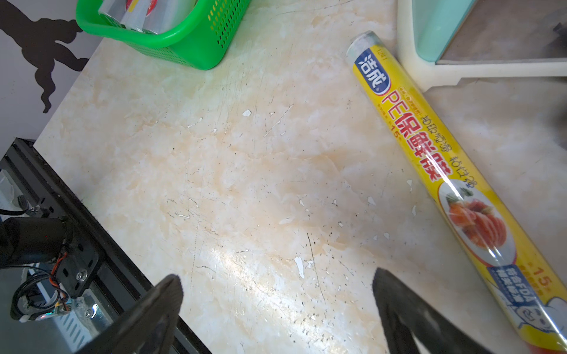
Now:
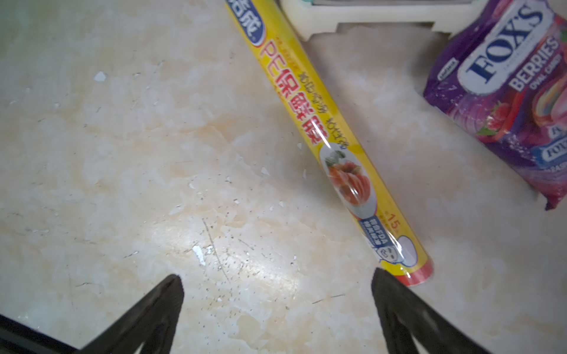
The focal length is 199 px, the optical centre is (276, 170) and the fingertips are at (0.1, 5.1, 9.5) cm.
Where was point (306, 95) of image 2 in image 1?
[428, 135]
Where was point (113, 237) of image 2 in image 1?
[232, 233]
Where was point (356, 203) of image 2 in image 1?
[486, 246]
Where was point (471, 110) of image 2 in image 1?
out of view
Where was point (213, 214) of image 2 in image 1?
[317, 231]
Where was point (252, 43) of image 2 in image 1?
[375, 93]
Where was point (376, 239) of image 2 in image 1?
[515, 295]
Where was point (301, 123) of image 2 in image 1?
[419, 159]
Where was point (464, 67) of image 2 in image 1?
out of view
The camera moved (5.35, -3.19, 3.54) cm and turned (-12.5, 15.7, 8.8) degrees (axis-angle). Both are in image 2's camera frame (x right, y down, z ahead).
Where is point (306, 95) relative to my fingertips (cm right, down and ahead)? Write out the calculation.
In image 1: (428, 135)
Lens distortion: small
Without the rotation = (428, 135) rotated by (12.5, -15.7, -8.8) degrees = (353, 79)
Parallax in x = 353 − 306 = 47 px
Pixels from centre = 353 − 276 = 77 px
Depth = (focal length × move right − pixels from centre × move ahead) / parallax = (199 × 5.35 − 77 × 3.54) / 47 = (1064.65 − 272.58) / 47 = 792.07 / 47 = 16.9 cm
Right of the camera ≈ 2.5 cm
Down from the camera ≈ -5.9 cm
Offset = (right, down, depth) − fingertips = (2.5, -5.9, 16.9) − (0.1, 5.1, 9.5) = (2.4, -11.0, 7.4) cm
Would the fingertips close on that exact spot? no
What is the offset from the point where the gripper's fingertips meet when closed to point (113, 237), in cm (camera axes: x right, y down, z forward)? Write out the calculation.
In image 1: (232, 233)
Lens distortion: small
Without the rotation = (232, 233) rotated by (12.5, -15.7, -8.8) degrees = (181, 202)
Parallax in x = 181 − 113 = 68 px
Pixels from centre = 181 − 276 = -95 px
Depth = (focal length × move right − pixels from centre × move ahead) / parallax = (199 × 5.35 − (-95) × 3.54) / 68 = (1064.65 − (-336.3)) / 68 = 1400.95 / 68 = 20.6 cm
Right of the camera ≈ -16.9 cm
Down from the camera ≈ 6.5 cm
Offset = (right, down, depth) − fingertips = (-16.9, 6.5, 20.6) − (0.1, 5.1, 9.5) = (-17.0, 1.4, 11.1) cm
Would the fingertips close on that exact spot? no
